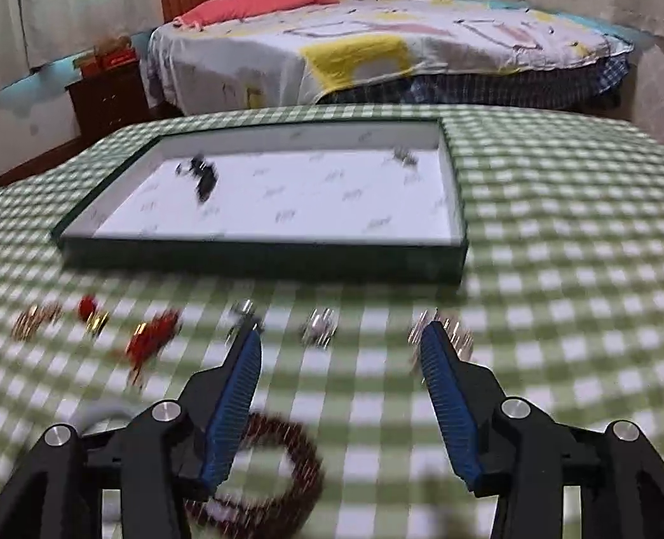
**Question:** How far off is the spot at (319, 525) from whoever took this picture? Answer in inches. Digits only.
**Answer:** 5.4

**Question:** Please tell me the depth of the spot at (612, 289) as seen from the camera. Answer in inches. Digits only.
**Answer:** 8.3

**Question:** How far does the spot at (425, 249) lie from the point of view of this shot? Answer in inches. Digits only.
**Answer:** 8.4

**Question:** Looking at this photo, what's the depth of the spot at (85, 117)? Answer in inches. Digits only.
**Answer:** 69.9

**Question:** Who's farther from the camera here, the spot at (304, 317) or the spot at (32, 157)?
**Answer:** spot at (32, 157)

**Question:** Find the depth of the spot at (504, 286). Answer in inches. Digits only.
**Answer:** 9.1

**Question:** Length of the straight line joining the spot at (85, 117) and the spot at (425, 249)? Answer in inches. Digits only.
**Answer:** 90.4

